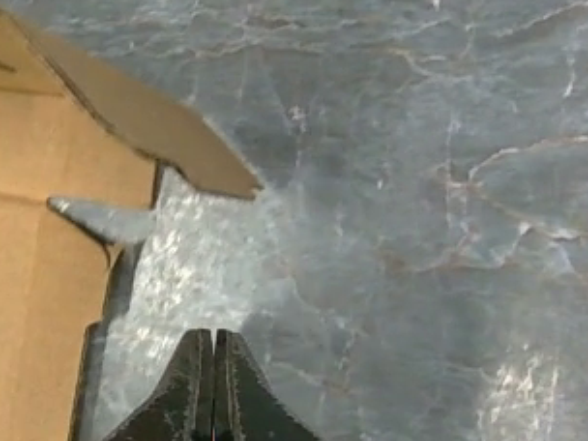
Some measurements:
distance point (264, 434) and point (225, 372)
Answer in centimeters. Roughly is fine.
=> Looks like 3 centimeters.
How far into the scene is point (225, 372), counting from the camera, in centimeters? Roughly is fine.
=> 12 centimeters.
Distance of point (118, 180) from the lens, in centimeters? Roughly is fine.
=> Around 17 centimeters.
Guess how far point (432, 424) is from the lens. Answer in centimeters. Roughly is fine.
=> 16 centimeters, roughly.
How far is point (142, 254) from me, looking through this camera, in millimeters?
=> It's roughly 169 millimeters from the lens.
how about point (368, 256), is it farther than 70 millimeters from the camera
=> yes
